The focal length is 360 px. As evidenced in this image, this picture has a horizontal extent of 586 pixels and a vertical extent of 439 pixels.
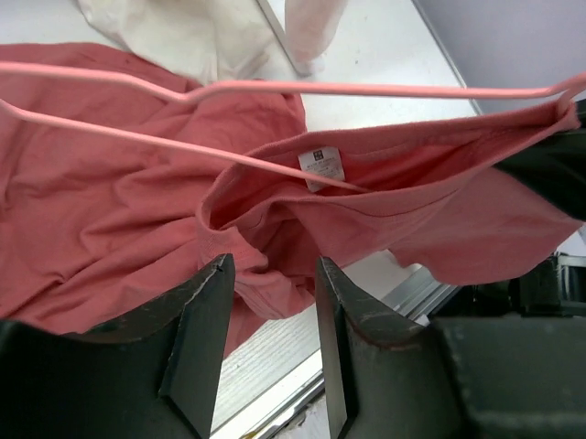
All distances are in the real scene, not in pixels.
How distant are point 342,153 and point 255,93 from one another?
22.7 centimetres

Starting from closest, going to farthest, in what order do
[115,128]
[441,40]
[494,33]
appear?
1. [115,128]
2. [494,33]
3. [441,40]

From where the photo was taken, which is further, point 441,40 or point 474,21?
point 441,40

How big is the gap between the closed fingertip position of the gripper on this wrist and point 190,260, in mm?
188

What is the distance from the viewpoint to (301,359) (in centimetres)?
39.2

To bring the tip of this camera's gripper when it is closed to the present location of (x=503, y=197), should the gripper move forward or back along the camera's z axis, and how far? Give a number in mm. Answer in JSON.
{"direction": "forward", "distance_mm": 66}

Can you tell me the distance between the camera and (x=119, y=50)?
379mm

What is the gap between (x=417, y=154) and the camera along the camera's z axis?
18.0 centimetres

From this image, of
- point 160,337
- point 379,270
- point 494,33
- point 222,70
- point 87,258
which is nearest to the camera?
point 160,337

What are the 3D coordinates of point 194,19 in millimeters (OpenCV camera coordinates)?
(-107, -237, 415)

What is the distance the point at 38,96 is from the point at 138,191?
127 mm

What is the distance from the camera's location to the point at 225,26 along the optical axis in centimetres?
43.9

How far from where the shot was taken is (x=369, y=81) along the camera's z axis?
1.731 feet

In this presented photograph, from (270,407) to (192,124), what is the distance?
300mm

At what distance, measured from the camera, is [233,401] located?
354 millimetres

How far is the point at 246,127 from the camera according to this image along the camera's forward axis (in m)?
0.38

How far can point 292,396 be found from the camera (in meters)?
0.38

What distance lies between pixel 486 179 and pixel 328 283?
0.469 ft

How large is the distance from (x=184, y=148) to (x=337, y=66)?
0.28 m

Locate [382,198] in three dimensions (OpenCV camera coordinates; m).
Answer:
(0.048, -0.012, 0.178)

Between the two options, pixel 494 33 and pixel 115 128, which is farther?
pixel 494 33

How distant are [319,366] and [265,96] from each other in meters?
0.30

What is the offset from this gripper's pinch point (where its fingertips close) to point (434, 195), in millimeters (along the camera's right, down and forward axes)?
(78, -30, 27)

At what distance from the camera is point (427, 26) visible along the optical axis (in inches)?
24.96

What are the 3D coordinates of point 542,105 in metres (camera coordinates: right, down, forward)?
(0.108, -0.050, 0.150)

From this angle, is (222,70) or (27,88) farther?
(222,70)

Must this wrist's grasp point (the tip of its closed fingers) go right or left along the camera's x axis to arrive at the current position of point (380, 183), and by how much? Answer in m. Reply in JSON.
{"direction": "right", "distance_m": 0.057}
